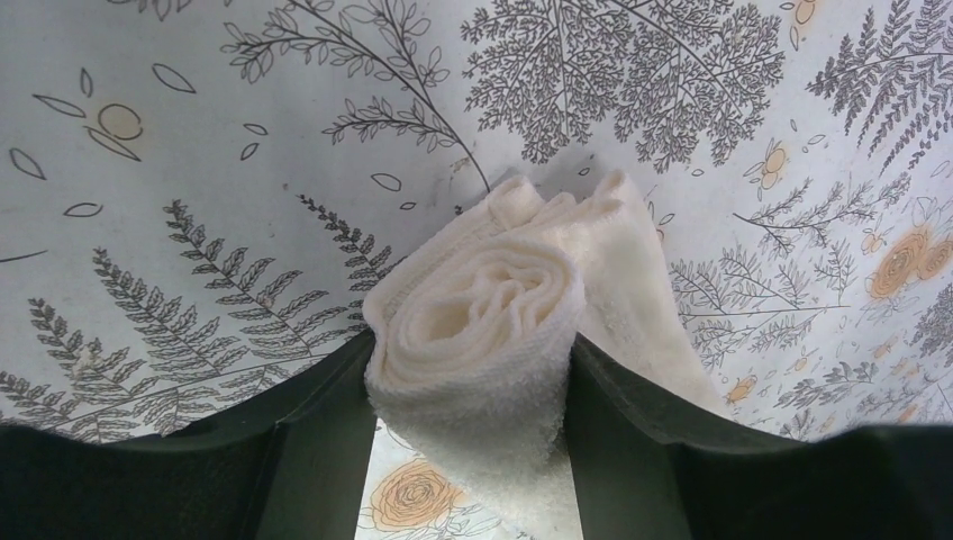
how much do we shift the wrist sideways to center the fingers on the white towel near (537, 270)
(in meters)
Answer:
right: 0.018
